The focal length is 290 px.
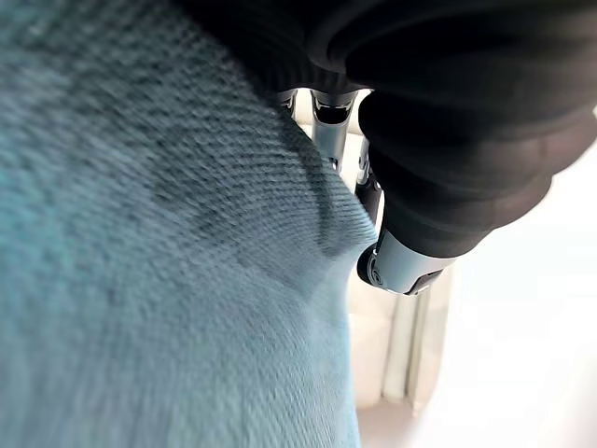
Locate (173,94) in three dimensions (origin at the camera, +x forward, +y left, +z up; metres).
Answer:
(0.057, 0.026, 0.029)

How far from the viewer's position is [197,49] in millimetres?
56

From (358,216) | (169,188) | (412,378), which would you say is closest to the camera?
(169,188)

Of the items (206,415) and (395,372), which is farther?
(395,372)

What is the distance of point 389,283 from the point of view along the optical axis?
0.091m

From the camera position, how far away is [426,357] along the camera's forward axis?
2.032 ft

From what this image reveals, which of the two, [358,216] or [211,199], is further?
[358,216]

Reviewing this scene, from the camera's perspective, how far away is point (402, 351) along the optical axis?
642 millimetres

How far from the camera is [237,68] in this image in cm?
6.1

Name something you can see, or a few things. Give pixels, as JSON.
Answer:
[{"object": "blue fabric", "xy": [141, 281]}]

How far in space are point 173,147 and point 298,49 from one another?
3.6cm

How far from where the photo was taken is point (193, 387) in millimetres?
66

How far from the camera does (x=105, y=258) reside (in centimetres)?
5.3

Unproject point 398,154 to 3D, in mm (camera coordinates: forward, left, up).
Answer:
(60, -19, 18)

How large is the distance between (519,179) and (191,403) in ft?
0.263

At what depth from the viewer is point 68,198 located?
0.161 ft

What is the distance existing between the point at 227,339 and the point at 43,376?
0.040 meters

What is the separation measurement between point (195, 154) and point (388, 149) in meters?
0.042
